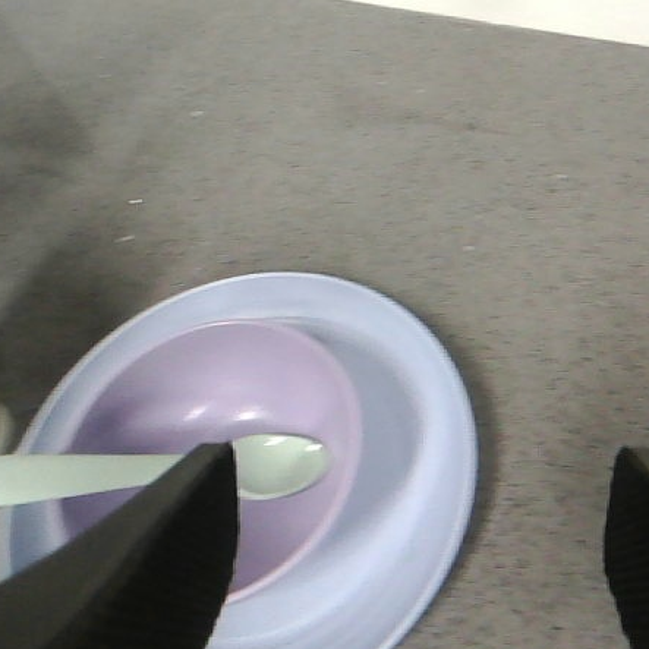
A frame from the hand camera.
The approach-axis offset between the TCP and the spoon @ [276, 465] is 20.6 cm.
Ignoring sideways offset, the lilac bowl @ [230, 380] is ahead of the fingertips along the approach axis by 23.8 cm.
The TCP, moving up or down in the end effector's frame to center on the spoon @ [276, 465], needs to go 12.7 cm down.
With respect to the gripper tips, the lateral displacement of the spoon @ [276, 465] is 7.3 cm left.
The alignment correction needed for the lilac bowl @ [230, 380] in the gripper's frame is 10.0 cm left and 9.6 cm down.
